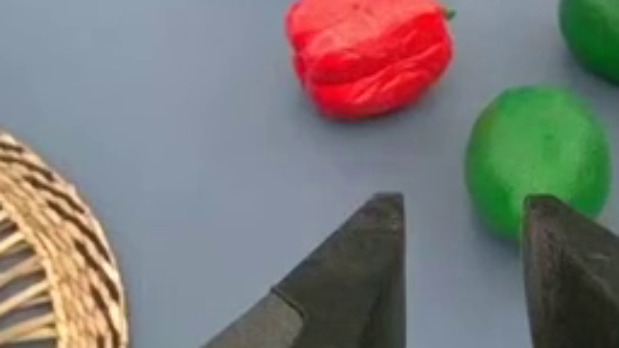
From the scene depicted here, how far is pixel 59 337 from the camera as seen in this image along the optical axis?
0.351m

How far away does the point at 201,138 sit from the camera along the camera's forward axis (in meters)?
0.429

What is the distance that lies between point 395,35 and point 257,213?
11.4 cm

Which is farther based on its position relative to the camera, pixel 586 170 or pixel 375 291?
pixel 586 170

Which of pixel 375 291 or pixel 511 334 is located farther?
pixel 511 334

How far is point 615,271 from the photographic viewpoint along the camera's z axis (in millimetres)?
78

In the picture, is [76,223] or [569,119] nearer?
[569,119]

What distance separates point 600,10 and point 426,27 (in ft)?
0.339

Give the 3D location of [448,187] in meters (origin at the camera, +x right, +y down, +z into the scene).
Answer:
(0.072, 0.007, 0.398)

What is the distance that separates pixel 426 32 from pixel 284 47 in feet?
0.347

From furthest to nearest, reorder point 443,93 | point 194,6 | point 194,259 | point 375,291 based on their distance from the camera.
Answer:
point 194,6 → point 443,93 → point 194,259 → point 375,291

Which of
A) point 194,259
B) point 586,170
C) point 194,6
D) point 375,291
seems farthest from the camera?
point 194,6

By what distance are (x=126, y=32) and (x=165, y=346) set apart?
22.1 cm

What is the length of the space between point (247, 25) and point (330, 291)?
0.430 metres

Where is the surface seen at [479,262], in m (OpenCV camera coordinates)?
(0.081, 0.041, 0.367)

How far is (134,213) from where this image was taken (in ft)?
1.309

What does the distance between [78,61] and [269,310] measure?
431mm

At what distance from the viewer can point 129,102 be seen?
1.478 feet

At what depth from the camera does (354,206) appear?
394 mm

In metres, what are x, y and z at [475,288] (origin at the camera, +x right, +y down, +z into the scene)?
(0.076, 0.052, 0.359)

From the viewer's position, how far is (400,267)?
0.090 m

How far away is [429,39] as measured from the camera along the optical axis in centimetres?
40.7

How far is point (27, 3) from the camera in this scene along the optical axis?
515mm
